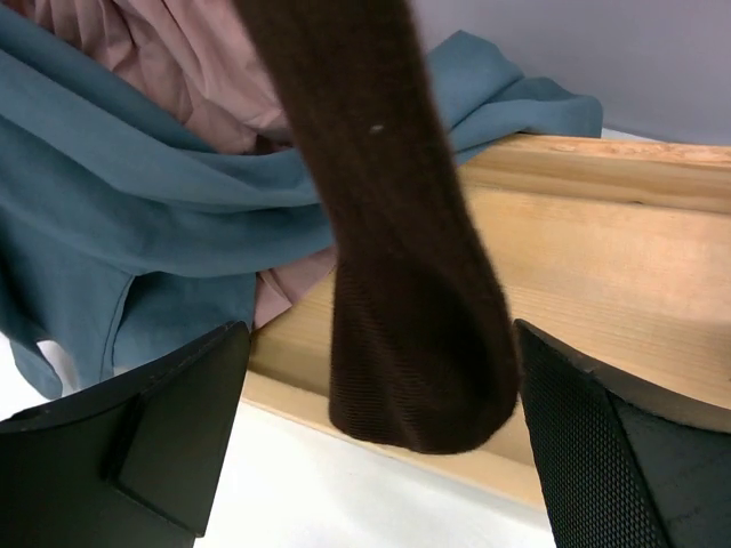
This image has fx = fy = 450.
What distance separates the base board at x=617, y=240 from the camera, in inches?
12.3 inches
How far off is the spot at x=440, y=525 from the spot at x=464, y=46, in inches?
13.8 inches
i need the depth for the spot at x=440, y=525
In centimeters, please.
26.0 centimeters
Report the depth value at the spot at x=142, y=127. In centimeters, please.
27.6 centimeters
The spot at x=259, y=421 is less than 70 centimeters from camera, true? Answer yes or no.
yes
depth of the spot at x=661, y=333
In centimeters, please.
27.5 centimeters
